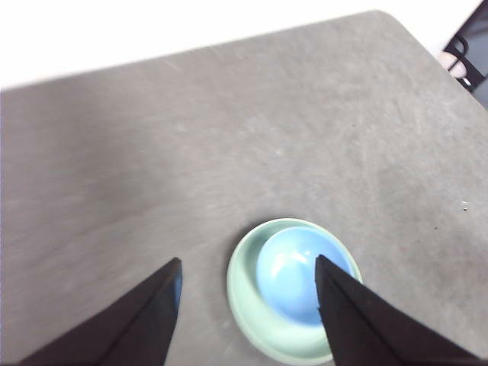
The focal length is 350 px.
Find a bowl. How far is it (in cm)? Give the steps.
Pixel: (285, 268)
Edges: (276, 309), (326, 232)
Size in pixels = sqrt((326 - 276)^2 + (309 - 232)^2) = 92 px
Physical size ≈ 12.9 cm
Depth = focal length * physical size / size in pixels = 350 * 12.9 / 92 = 49.1 cm
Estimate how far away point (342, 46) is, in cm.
82.6
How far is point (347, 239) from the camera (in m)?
0.574
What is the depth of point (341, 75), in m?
0.773
